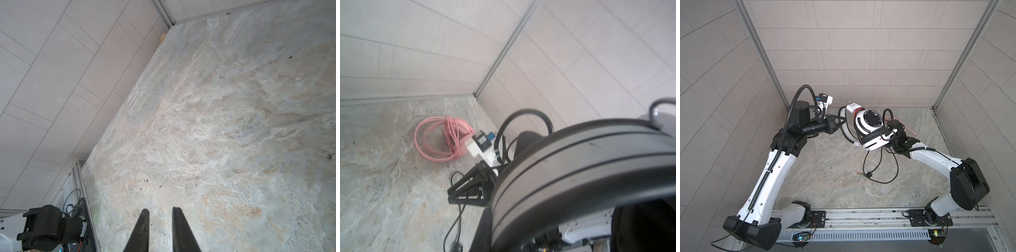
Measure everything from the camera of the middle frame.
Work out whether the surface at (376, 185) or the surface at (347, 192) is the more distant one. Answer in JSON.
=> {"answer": "surface at (376, 185)"}
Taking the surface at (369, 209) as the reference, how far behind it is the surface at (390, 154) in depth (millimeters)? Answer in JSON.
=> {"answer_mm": 100}
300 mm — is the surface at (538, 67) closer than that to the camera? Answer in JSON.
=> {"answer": false}
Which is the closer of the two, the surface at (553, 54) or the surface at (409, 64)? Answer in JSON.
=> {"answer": "surface at (409, 64)"}
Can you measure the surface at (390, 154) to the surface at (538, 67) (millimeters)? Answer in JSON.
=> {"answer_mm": 735}
